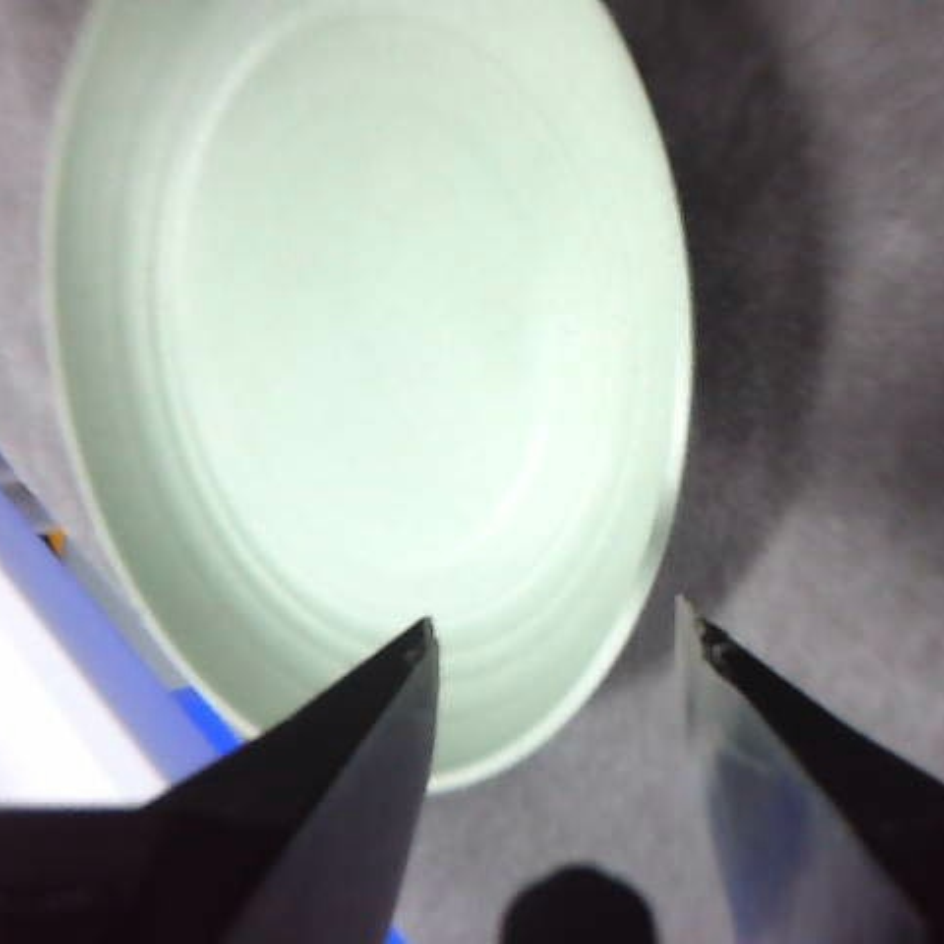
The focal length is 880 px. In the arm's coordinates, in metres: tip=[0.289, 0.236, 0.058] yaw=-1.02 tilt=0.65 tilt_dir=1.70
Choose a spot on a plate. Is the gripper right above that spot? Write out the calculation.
Plate: pixel (372, 323)
Going straight down, the gripper lands at: (632, 610)
Offset right in the picture ≈ -0.083 m
Offset up in the picture ≈ 0.050 m
Picture right, in the arm's axes = (cos(yaw), sin(yaw)) = (cos(-1.02), sin(-1.02)) = (0.523, -0.852)
Picture up, in the arm's axes = (-sin(yaw), cos(yaw)) = (0.852, 0.523)
Move = offset right × picture right + offset up × picture up = -0.083 × (0.523, -0.852) + 0.050 × (0.852, 0.523) = (-0.001, 0.097) m
New position = tip + move = (0.289, 0.236) + (-0.001, 0.097) = (0.288, 0.333) m
Length of the move = √((-0.001)² + 0.097²) = 0.097 m
Lined up (within 0.02 m)? 0.097 ≥ 0.02, so no
